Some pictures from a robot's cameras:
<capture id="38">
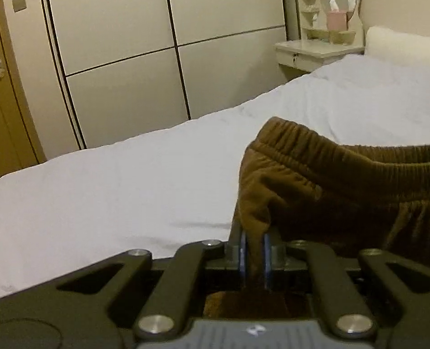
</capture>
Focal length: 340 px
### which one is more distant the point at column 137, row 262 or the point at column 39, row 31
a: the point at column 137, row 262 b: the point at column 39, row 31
b: the point at column 39, row 31

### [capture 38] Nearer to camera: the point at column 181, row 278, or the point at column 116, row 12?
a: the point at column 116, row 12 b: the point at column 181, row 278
b: the point at column 181, row 278

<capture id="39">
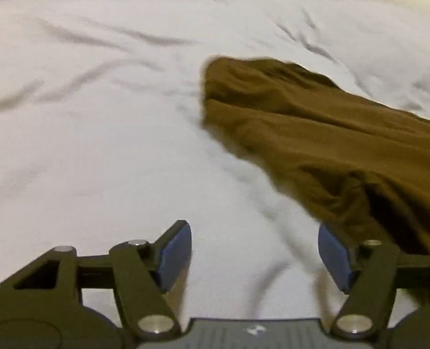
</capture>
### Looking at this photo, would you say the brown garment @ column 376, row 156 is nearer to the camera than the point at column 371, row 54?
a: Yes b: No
a: Yes

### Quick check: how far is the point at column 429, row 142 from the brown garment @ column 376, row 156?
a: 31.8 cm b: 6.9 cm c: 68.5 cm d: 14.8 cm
b: 6.9 cm

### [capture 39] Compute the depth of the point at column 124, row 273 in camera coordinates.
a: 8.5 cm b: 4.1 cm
a: 8.5 cm

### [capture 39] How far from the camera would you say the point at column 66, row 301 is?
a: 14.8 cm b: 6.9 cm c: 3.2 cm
b: 6.9 cm

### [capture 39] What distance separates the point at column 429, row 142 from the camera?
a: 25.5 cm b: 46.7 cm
a: 25.5 cm

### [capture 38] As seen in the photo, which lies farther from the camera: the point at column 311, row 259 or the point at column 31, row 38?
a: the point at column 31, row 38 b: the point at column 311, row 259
a: the point at column 31, row 38

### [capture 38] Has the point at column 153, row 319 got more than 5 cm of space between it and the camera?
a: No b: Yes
b: Yes

